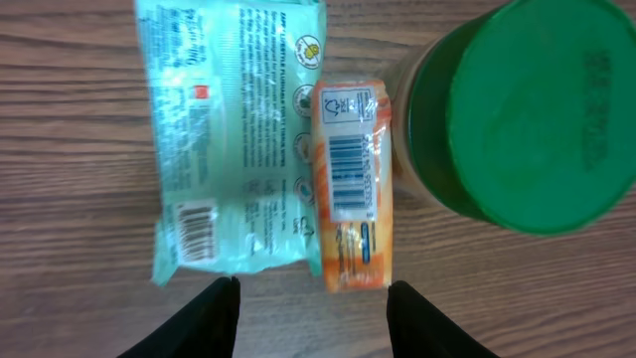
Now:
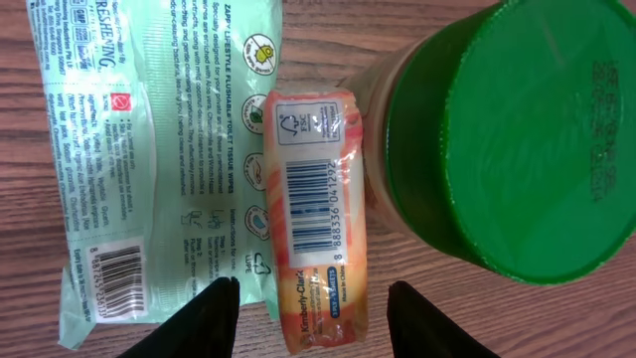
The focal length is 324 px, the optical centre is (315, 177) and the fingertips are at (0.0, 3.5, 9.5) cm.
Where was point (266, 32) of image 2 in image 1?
[314, 33]
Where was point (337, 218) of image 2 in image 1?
[369, 182]
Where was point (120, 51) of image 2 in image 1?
[202, 52]
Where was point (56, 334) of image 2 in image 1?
[148, 274]
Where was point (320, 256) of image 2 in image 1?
[355, 213]
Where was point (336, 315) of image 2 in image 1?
[367, 262]
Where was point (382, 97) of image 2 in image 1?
[406, 85]
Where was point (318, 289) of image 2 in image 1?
[353, 240]
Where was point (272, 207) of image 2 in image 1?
[317, 174]
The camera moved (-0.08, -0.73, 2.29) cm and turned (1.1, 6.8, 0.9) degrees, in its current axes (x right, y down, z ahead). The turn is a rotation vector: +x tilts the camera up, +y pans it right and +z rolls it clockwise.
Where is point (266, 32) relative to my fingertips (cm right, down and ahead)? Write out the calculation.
Match in image 1: (314, 33)
Lens distortion: small
With the camera's turn undone = (314, 33) rotated by (-1.1, -6.8, -0.9) degrees = (273, 40)
Parallax in y = 40 − 32 = 8 px, too small to triangulate
Estimated depth ≈ 10.4 cm
Right of the camera = (x − centre x) × depth ÷ focal length = (266 − 315) × 10.4 ÷ 324 = -1.6 cm
Down from the camera = (y − centre y) × depth ÷ focal length = (32 − 177) × 10.4 ÷ 324 = -4.7 cm
Offset = (right, down, depth) − fingertips = (-1.6, -4.7, 10.4) − (0.0, 3.5, 9.5) = (-1.6, -8.2, 0.9) cm
Between the fingers? no
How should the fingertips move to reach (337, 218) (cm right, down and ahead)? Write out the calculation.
Match in image 1: (369, 182)
Lens distortion: small
With the camera's turn undone = (369, 182) rotated by (-1.1, -6.8, -0.9) degrees = (330, 188)
Parallax in y = 188 − 218 = -30 px
Pixels from centre = 188 − 177 = 11 px
Depth = (focal length × move down − pixels from centre × move ahead) ÷ parallax = (324 × (-0.73) − 11 × 2.29) ÷ (-30) = (-236.52 − 25.19) ÷ (-30) = -261.71 ÷ (-30) = 8.7 cm
Right of the camera = (x − centre x) × depth ÷ focal length = (337 − 315) × 8.7 ÷ 324 = 0.6 cm
Down from the camera = (y − centre y) × depth ÷ focal length = (218 − 177) × 8.7 ÷ 324 = 1.1 cm
Offset = (right, down, depth) − fingertips = (0.6, 1.1, 8.7) − (0.0, 3.5, 9.5) = (0.6, -2.4, -0.8) cm
Between the fingers? no
